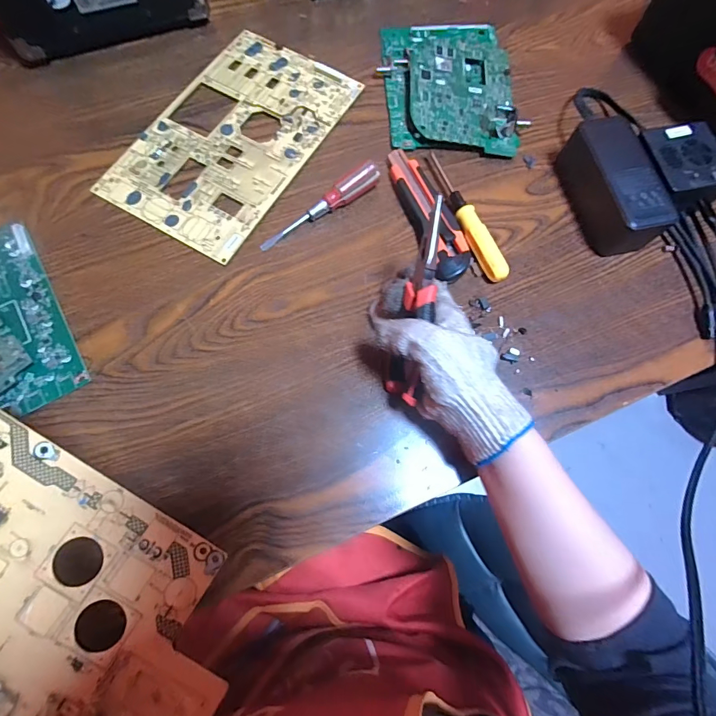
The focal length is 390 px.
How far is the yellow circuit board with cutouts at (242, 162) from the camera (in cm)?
42.5
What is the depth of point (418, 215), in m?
0.389
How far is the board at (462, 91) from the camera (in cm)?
44.9
